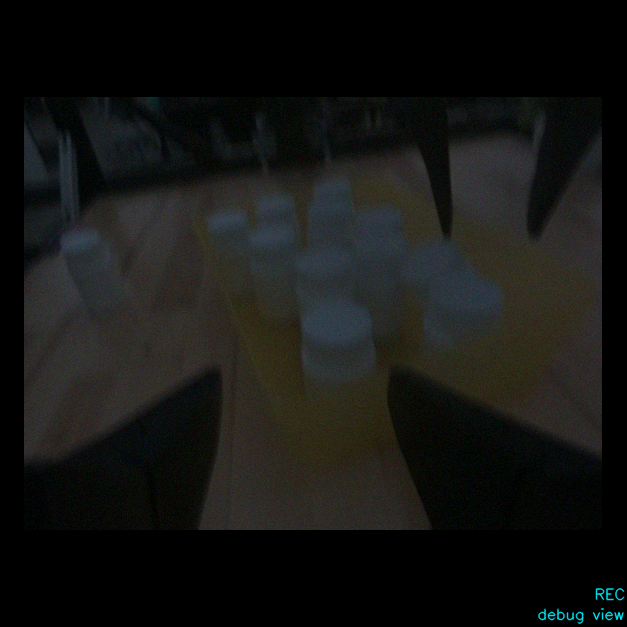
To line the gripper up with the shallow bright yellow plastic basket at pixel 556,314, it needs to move 133 mm to the right.
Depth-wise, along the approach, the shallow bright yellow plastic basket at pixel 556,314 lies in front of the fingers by 86 mm.
